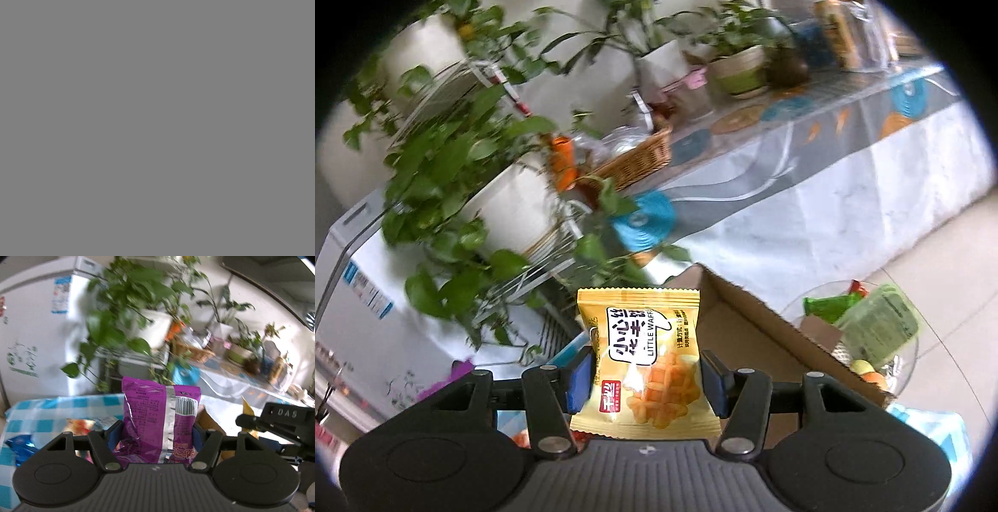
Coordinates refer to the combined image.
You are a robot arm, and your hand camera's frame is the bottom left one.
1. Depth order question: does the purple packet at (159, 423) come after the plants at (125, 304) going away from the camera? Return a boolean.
false
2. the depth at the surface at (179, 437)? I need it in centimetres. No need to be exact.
12 centimetres
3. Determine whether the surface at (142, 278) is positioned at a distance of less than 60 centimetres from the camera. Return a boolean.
true
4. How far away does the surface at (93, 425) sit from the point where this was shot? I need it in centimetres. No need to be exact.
33 centimetres
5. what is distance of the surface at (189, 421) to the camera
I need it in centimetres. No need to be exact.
13 centimetres
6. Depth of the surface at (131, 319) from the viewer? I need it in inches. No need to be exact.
14 inches
